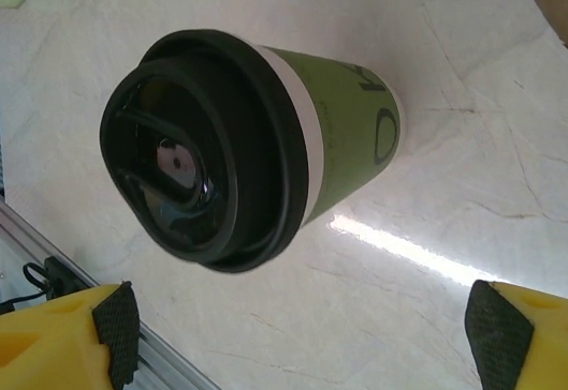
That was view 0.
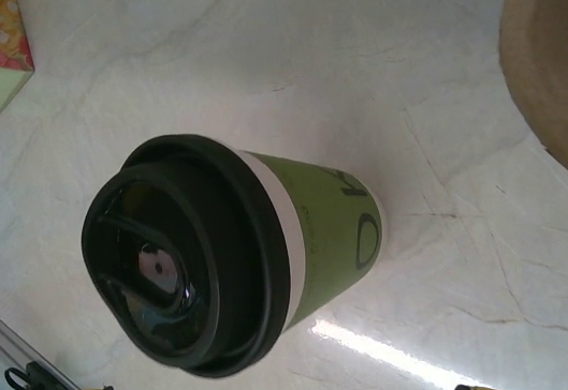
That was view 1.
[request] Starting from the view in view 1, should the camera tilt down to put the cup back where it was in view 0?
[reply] Yes.
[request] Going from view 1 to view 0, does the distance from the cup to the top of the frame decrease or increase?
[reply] Decrease.
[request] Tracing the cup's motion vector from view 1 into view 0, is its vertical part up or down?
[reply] Up.
